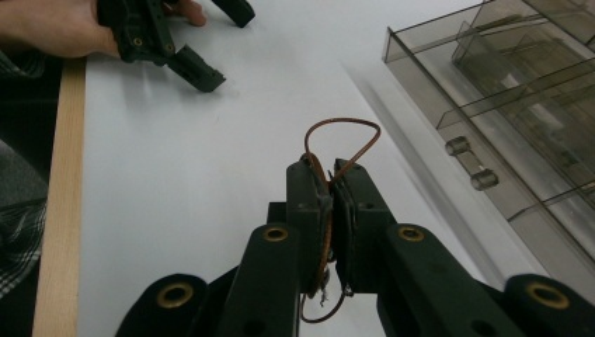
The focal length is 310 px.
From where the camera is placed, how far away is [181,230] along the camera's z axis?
19.3cm

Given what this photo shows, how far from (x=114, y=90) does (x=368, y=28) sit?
24.8 cm

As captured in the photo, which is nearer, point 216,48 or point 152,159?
point 152,159

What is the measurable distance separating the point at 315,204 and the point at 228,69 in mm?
227

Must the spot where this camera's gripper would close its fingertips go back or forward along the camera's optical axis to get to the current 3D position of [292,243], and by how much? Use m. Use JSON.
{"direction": "back", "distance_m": 0.044}

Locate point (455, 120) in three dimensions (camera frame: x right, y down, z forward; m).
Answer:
(0.097, -0.029, 0.186)

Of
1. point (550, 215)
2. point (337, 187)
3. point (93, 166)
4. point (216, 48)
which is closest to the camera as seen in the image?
point (337, 187)

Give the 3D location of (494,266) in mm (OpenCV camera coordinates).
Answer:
(121, 60, 186)

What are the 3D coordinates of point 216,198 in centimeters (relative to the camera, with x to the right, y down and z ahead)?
(-5.4, 2.1, 20.6)

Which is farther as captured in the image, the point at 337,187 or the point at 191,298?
the point at 337,187

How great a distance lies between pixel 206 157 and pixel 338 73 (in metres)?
0.140

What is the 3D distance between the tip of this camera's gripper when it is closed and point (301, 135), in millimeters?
128

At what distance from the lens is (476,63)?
263mm

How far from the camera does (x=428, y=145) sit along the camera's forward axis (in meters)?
0.235

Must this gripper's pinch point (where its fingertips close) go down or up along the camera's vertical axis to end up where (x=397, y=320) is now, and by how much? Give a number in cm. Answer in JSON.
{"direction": "down", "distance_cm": 2.5}

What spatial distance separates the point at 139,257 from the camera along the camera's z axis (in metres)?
0.184

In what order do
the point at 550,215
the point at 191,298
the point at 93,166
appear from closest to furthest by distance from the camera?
the point at 191,298, the point at 550,215, the point at 93,166

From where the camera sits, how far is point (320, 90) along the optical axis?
0.264 metres

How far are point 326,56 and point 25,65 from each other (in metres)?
0.285

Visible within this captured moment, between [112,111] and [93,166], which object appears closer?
[93,166]

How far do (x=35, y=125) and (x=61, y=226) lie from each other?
7.50 inches

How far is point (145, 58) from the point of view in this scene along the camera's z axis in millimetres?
217

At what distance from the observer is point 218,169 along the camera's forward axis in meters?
0.218

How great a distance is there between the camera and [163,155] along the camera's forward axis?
0.734ft

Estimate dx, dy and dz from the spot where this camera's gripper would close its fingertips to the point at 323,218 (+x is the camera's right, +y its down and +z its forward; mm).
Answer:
(-2, 7, -28)

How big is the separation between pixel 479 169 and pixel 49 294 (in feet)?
0.869

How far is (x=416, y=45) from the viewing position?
9.51 inches
